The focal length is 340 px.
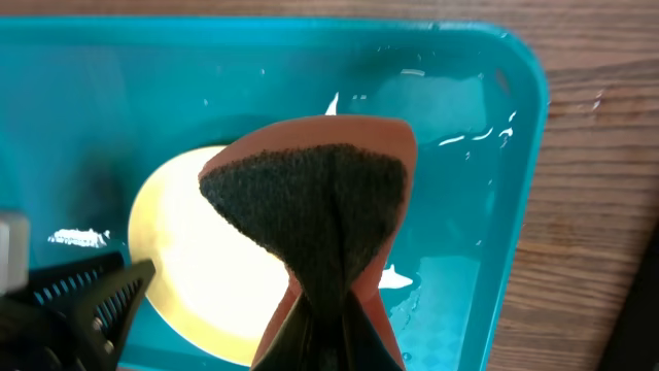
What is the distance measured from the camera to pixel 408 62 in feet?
0.659

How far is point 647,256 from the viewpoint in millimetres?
213

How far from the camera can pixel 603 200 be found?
0.686ft

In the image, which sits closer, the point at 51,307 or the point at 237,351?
the point at 51,307

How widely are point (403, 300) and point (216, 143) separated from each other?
182 millimetres

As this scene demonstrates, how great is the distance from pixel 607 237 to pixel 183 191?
0.295m

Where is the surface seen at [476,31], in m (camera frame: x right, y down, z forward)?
(0.081, -0.082, 0.178)

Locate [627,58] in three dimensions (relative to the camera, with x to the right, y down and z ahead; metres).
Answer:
(0.167, -0.070, 0.183)

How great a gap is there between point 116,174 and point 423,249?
243 mm

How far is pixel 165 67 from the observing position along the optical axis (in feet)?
0.748

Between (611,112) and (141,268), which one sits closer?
(611,112)

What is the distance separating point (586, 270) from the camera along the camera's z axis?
0.740 ft

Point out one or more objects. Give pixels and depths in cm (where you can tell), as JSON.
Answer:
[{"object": "sponge", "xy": [308, 186]}, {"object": "plate", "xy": [196, 257], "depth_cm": 27.3}]

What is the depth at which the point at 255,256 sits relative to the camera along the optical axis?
0.866 ft

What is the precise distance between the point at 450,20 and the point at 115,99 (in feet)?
0.765

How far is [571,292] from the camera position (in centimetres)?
23.2

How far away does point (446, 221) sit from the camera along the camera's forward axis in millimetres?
228

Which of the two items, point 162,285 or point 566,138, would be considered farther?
point 162,285
